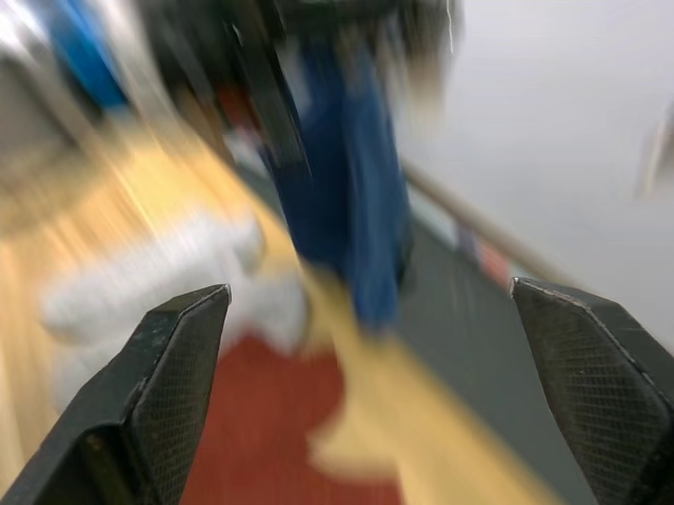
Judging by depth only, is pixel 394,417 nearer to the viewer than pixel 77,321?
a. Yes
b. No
a. Yes

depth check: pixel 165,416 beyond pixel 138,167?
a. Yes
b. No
b. No

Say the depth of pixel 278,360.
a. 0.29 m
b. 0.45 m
a. 0.29 m

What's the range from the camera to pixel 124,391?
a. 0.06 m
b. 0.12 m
a. 0.06 m

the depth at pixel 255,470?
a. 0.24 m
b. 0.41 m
a. 0.24 m

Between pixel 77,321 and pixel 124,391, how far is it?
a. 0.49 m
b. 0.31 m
b. 0.31 m

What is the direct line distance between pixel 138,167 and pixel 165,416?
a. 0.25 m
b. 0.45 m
b. 0.45 m

